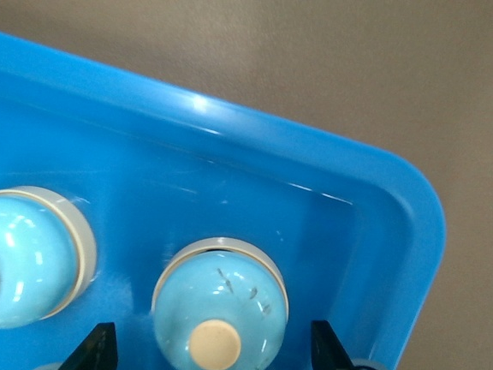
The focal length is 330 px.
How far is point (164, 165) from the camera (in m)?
0.157
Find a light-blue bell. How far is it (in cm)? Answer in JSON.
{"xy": [29, 248], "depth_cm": 13.1}
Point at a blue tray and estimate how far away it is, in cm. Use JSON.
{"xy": [168, 167], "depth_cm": 15.7}
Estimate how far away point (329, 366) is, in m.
0.119
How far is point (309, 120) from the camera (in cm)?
15.6
